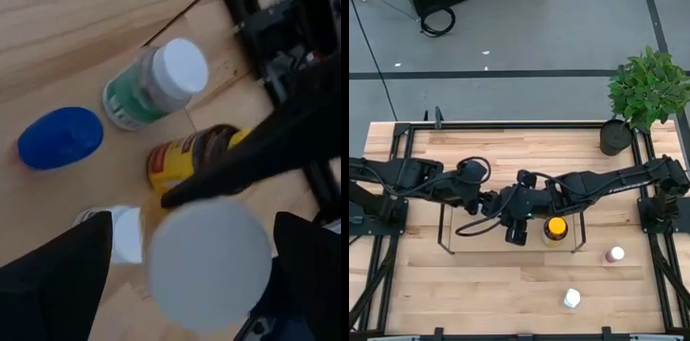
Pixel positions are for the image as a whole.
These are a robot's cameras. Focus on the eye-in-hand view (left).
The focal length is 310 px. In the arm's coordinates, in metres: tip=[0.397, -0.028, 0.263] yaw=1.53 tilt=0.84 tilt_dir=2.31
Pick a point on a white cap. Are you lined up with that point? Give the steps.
White cap: pixel (209, 265)
Where the gripper would land if lowered straight down: (197, 226)
Error right in the image ~ 0.001 m
Error up in the image ~ -0.013 m
Image right, in the arm's axes = (cos(yaw), sin(yaw)) = (cos(1.53), sin(1.53)) = (0.041, 0.999)
Image up, in the arm's axes = (-sin(yaw), cos(yaw)) = (-0.999, 0.041)
Move = error right * image right + error up * image up = 0.001 * (0.041, 0.999) + (-0.013) * (-0.999, 0.041) = (0.013, 0.000) m
New position = tip + move = (0.397, -0.028) + (0.013, 0.000) = (0.410, -0.028) m
Length of the move = sqrt(0.013**2 + 0.000**2) = 0.013 m
Lined up (within 0.02 m)? 0.013 < 0.02, so yes
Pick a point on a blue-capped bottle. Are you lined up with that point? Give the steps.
Blue-capped bottle: pixel (60, 137)
Where the gripper would land if lowered straight down: (197, 226)
Error right in the image ~ -0.010 m
Error up in the image ~ 0.065 m
Image right, in the arm's axes = (cos(yaw), sin(yaw)) = (cos(1.53), sin(1.53)) = (0.041, 0.999)
Image up, in the arm's axes = (-sin(yaw), cos(yaw)) = (-0.999, 0.041)
Move = error right * image right + error up * image up = -0.010 * (0.041, 0.999) + 0.065 * (-0.999, 0.041) = (-0.065, -0.007) m
New position = tip + move = (0.397, -0.028) + (-0.065, -0.007) = (0.332, -0.035) m
Length of the move = sqrt((-0.065)**2 + (-0.007)**2) = 0.065 m
Lined up (within 0.02 m)? 0.065 >= 0.02, so no
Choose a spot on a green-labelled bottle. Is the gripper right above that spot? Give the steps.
Green-labelled bottle: pixel (158, 79)
Where the gripper would land if lowered straight down: (197, 226)
Error right in the image ~ 0.064 m (measured in the arm's xy plane; from this camera angle, the point appears left of the landing spot)
Error up in the image ~ 0.127 m
Image right, in the arm's axes = (cos(yaw), sin(yaw)) = (cos(1.53), sin(1.53)) = (0.041, 0.999)
Image up, in the arm's axes = (-sin(yaw), cos(yaw)) = (-0.999, 0.041)
Move = error right * image right + error up * image up = 0.064 * (0.041, 0.999) + 0.127 * (-0.999, 0.041) = (-0.124, 0.069) m
New position = tip + move = (0.397, -0.028) + (-0.124, 0.069) = (0.273, 0.041) m
Length of the move = sqrt((-0.124)**2 + 0.069**2) = 0.142 m
Lined up (within 0.02 m)? 0.142 >= 0.02, so no
